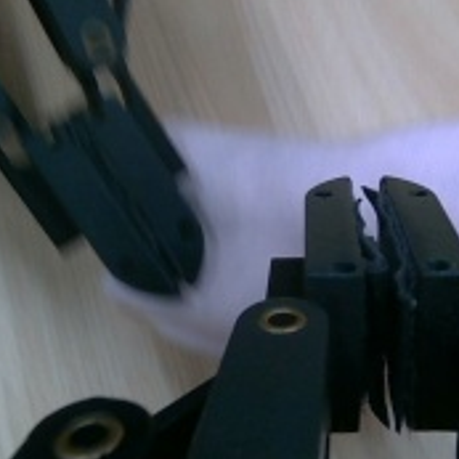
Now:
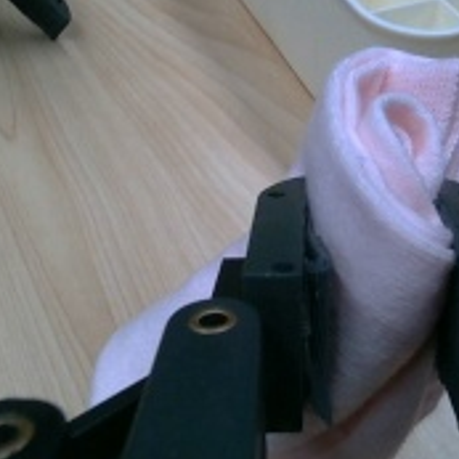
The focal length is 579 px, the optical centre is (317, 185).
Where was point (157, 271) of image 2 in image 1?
[326, 76]
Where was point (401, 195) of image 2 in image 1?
moved
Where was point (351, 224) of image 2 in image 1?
moved
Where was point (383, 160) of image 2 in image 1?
moved
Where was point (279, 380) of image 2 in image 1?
on the gripper
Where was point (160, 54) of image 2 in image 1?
out of view
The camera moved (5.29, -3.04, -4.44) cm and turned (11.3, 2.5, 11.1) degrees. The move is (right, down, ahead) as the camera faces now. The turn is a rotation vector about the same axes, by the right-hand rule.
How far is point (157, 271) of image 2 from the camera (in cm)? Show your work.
Match in image 1: (326, 76)
Lens distortion: small
With the camera's turn undone = (326, 76) rotated by (-11.3, -2.5, -11.1) degrees = (291, 193)
Parallax in x = 291 - 157 = 134 px
Pixels from centre = 291 - 317 = -26 px
Depth = (focal length · move right - pixels from centre · move ahead) / parallax = (579 · 5.29 - (-26) · (-4.44)) / 134 = (3062.91 - 115.44) / 134 = 2947.47 / 134 = 22.0 cm
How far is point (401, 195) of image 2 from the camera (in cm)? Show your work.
Match in image 1: it moved, so can't triangulate
Depth ≈ 8.7 cm
